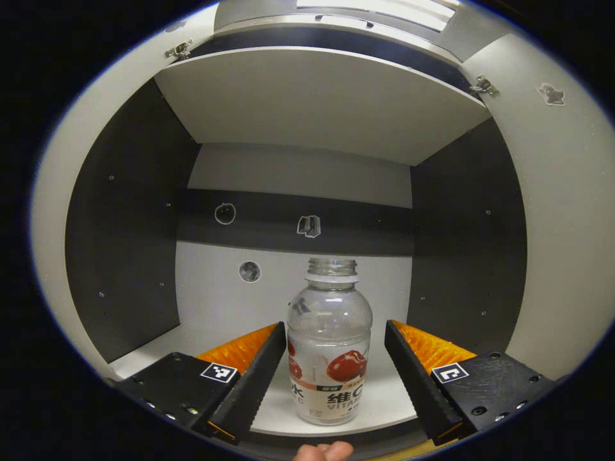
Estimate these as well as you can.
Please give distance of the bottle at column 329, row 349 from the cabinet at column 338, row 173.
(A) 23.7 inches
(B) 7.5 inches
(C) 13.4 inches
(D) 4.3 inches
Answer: (C) 13.4 inches
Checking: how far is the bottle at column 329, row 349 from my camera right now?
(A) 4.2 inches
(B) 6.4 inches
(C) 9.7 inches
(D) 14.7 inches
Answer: (A) 4.2 inches
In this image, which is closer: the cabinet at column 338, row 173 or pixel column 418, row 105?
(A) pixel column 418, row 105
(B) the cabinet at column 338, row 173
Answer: (A) pixel column 418, row 105
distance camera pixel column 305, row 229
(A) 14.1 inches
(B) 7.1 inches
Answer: (A) 14.1 inches
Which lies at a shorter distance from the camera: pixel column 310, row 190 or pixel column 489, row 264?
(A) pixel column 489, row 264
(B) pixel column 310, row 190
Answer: (A) pixel column 489, row 264
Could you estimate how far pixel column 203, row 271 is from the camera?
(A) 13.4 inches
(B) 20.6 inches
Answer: (A) 13.4 inches
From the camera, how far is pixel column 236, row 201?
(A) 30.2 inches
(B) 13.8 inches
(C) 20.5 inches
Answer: (B) 13.8 inches
